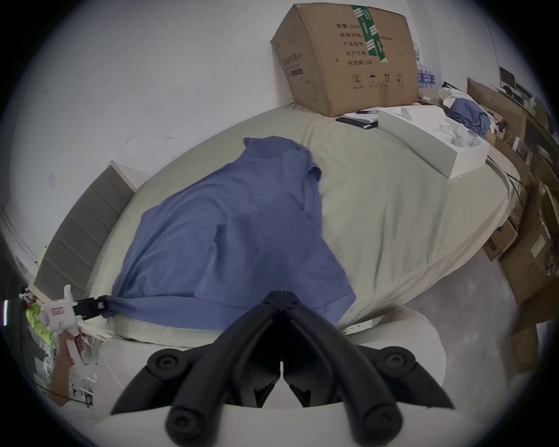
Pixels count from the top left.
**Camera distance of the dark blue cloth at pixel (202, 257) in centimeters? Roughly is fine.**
28 cm

